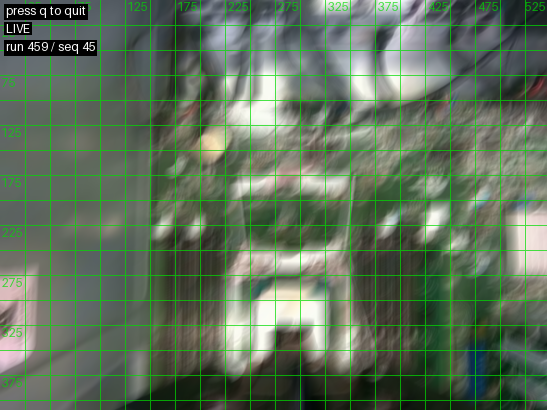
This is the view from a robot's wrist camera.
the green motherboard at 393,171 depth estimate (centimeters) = 22.0
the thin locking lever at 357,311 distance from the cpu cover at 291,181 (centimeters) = 9.2
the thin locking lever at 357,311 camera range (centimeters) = 21.2
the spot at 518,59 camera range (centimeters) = 21.8
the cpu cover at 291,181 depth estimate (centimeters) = 22.0
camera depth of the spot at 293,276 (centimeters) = 21.2
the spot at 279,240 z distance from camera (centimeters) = 21.8
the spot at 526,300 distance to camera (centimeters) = 21.2
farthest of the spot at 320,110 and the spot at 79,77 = spot at 320,110
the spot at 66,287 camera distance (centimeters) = 13.7
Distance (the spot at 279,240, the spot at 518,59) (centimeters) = 19.4
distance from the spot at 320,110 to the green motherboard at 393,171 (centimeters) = 6.2
